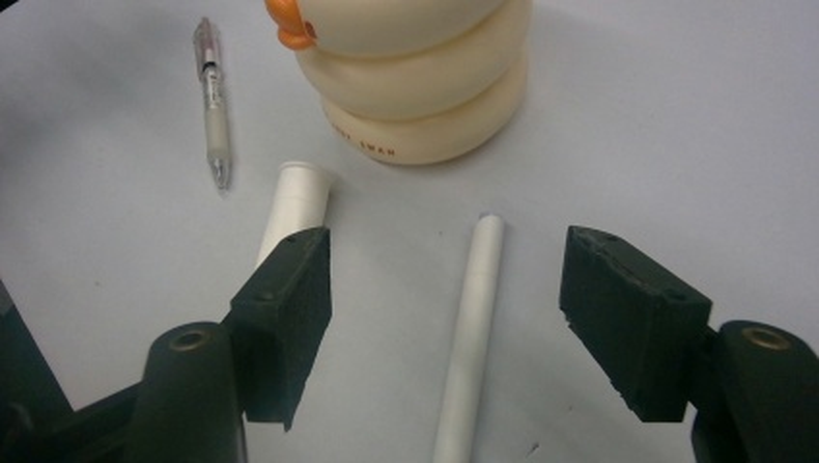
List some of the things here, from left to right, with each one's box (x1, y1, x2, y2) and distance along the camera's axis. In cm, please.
clear pen: [193, 17, 232, 191], 27.4 cm
white cylinder: [257, 162, 332, 266], 18.6 cm
cream ribbed container: [267, 0, 533, 164], 15.1 cm
white cylinder: [433, 214, 504, 463], 15.4 cm

